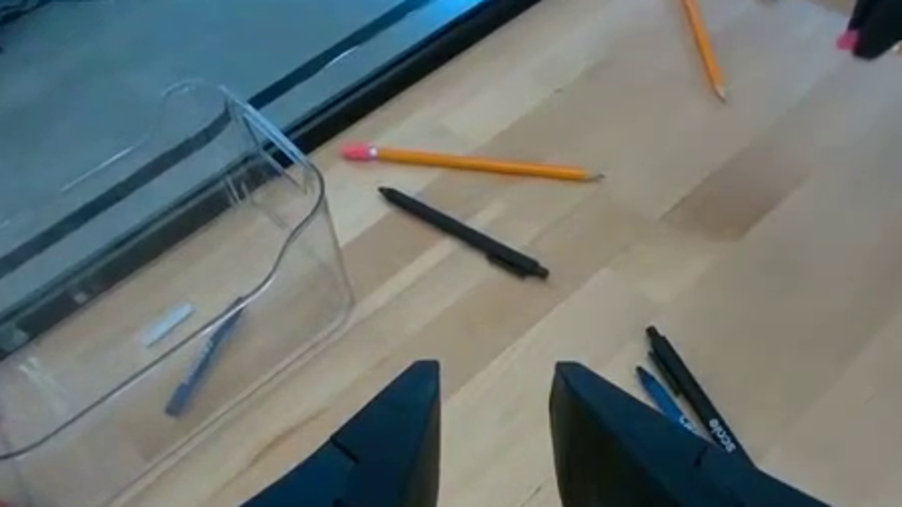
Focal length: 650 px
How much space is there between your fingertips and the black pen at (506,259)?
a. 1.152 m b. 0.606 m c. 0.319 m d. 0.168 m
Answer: c
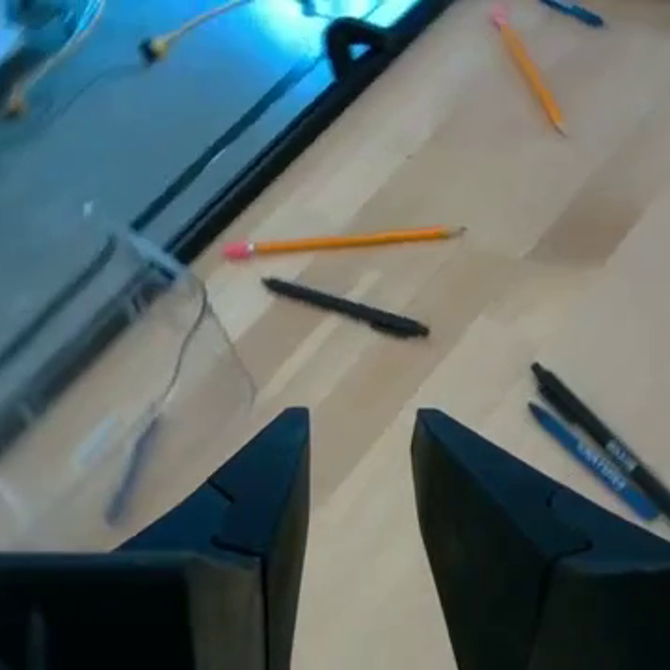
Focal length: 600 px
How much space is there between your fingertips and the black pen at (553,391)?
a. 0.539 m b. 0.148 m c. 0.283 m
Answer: c
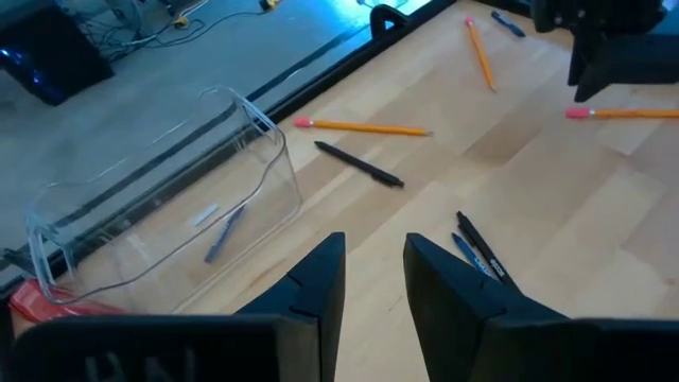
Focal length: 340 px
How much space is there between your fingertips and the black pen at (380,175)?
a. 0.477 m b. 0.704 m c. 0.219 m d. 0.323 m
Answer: d
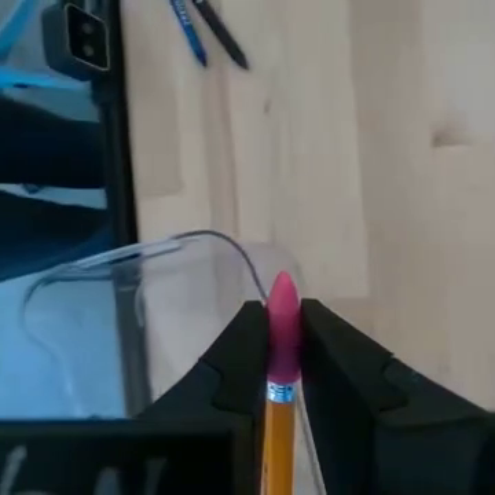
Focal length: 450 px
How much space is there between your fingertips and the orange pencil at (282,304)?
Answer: 0.010 m
